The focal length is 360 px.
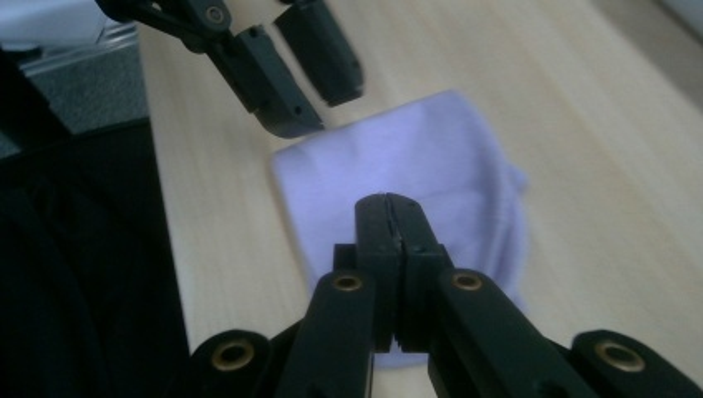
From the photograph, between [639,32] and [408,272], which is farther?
[639,32]

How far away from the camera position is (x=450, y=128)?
6.51 inches

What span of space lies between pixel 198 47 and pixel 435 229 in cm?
10.8

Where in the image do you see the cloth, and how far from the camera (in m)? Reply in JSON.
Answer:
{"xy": [415, 178], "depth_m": 0.156}

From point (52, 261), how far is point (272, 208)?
17.6 cm

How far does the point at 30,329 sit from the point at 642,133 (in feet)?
1.07

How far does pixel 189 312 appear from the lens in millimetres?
136

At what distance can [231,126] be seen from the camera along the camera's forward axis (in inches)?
6.69

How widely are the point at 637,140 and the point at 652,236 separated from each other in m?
0.05

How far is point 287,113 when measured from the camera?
0.403ft

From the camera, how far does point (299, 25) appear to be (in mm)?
133

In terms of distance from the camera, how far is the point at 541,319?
131 mm

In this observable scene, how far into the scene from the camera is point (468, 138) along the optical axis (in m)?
0.16

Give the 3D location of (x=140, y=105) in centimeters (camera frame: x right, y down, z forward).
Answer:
(-56.3, -25.0, 95.8)

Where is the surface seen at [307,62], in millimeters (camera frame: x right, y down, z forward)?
(-17, -54, 143)

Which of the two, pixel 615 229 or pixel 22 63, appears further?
pixel 22 63

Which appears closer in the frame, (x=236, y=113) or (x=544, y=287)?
(x=544, y=287)

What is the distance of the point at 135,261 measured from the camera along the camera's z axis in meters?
0.24
